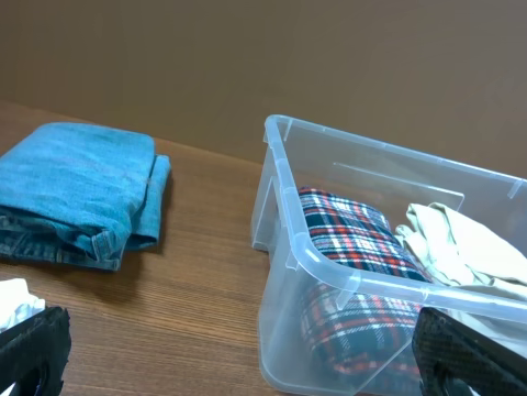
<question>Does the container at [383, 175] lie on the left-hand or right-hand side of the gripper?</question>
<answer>Right.</answer>
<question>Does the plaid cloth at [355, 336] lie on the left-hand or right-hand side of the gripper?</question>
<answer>Right.</answer>
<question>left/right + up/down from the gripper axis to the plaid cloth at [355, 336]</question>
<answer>Right by 7.2 centimetres, down by 11.0 centimetres.</answer>
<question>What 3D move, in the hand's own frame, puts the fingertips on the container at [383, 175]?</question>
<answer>Right by 17.7 centimetres, down by 10.1 centimetres, forward by 35.2 centimetres.</answer>
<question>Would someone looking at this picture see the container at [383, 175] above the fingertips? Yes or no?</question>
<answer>Yes.</answer>
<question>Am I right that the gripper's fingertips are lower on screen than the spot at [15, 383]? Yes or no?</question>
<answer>No.</answer>
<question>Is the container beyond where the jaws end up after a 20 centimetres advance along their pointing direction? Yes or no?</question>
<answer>Yes.</answer>
